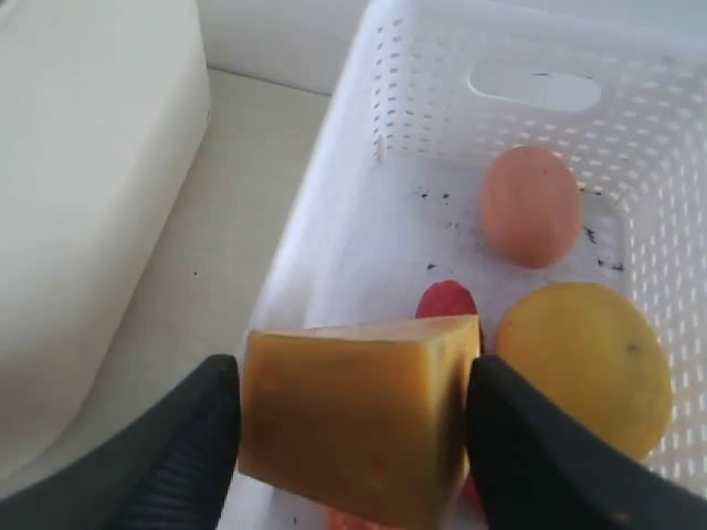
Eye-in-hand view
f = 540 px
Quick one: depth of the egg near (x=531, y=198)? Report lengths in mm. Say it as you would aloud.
Two hundred twenty-six millimetres
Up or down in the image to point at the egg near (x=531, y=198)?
Up
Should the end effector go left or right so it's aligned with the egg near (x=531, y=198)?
Right
